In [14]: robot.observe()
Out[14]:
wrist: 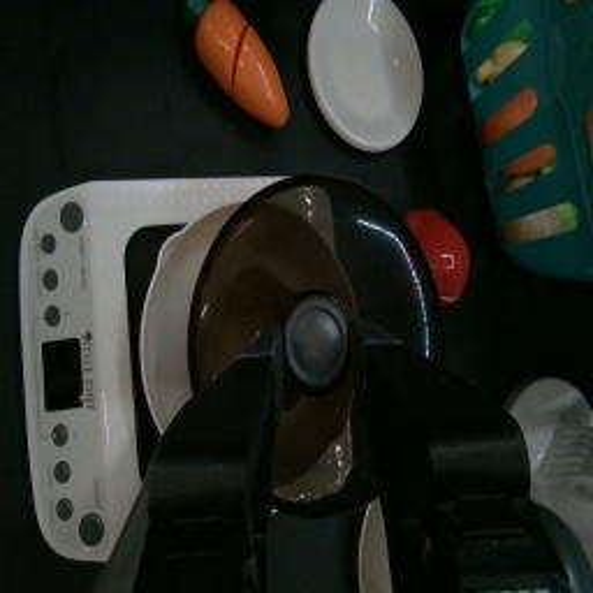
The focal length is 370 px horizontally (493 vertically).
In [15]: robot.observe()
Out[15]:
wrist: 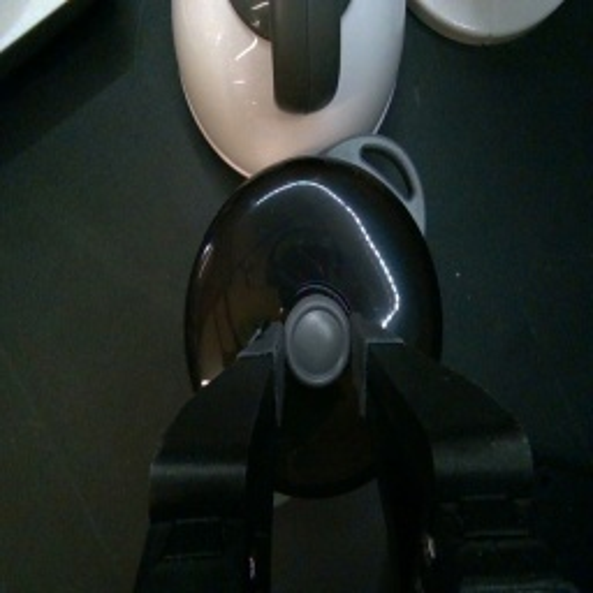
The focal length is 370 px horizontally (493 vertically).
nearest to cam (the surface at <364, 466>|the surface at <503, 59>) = surface at <364, 466>
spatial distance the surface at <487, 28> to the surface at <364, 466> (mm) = 208
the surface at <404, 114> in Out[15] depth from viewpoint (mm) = 226
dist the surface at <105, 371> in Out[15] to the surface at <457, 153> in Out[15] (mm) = 245
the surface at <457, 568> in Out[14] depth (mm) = 64
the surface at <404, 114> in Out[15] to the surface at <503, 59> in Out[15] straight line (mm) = 71
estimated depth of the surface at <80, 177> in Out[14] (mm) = 224
